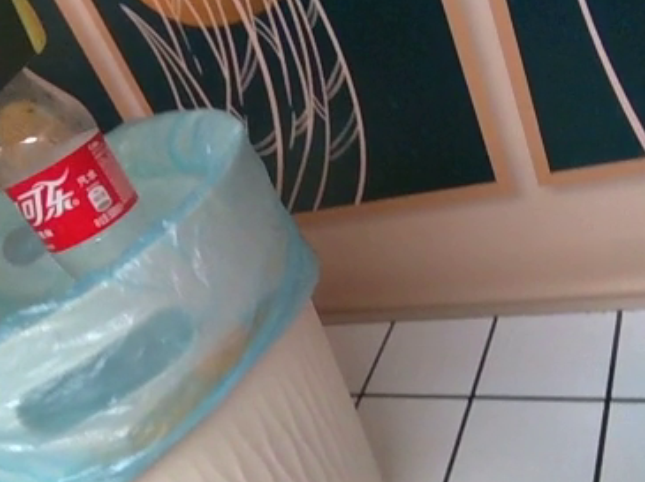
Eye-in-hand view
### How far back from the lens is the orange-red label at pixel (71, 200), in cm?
The depth of the orange-red label at pixel (71, 200) is 36.4 centimeters.

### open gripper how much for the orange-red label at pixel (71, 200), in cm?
The real width of the orange-red label at pixel (71, 200) is roughly 5.8 centimeters.

